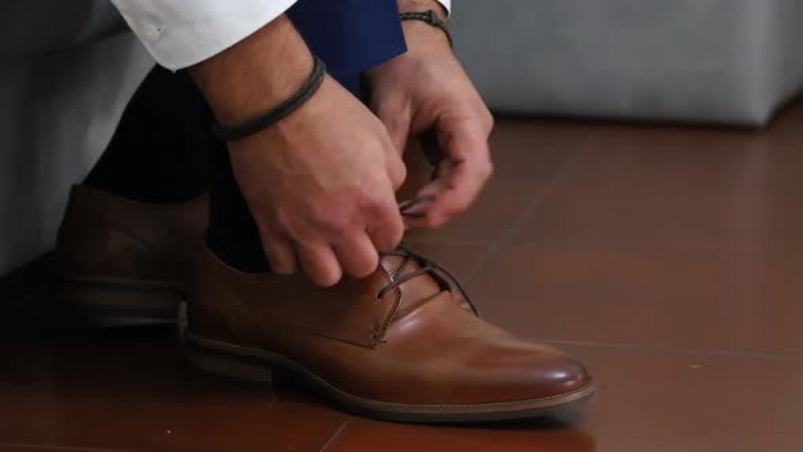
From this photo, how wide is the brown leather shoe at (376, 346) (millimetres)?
Roughly 116 millimetres.
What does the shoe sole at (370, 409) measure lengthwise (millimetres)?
Maybe 282 millimetres.
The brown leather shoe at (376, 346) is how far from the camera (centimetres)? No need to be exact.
Approximately 158 centimetres.
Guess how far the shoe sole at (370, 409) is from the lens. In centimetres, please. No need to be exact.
Approximately 159 centimetres.
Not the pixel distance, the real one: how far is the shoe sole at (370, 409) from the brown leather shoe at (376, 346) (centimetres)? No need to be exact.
That's roughly 4 centimetres.
